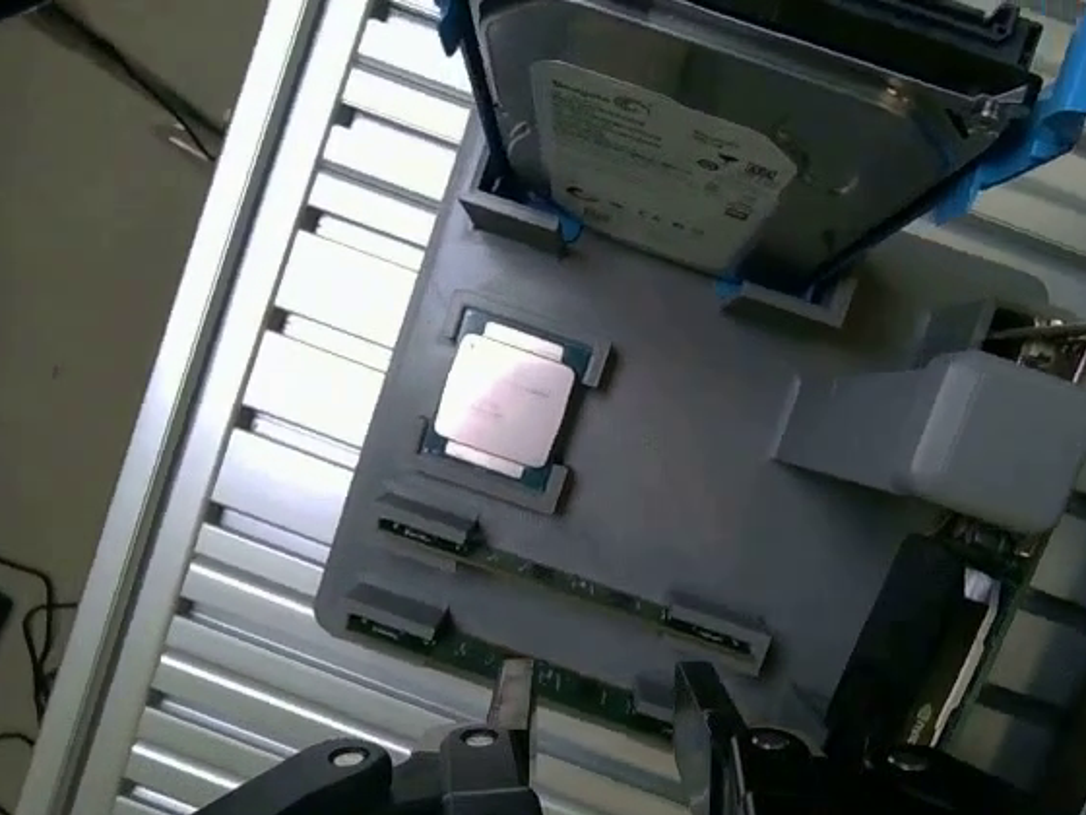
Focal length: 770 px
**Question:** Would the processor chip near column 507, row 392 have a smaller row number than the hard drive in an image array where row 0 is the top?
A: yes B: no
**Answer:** B

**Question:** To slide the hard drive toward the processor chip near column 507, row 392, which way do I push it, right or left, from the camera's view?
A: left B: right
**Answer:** A

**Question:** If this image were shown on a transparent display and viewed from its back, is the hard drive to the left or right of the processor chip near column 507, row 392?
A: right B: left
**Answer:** B

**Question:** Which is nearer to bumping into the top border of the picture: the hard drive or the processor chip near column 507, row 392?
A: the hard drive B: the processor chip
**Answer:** A

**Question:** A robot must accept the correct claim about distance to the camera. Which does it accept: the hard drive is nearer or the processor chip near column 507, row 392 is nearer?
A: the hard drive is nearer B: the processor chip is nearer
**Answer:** A

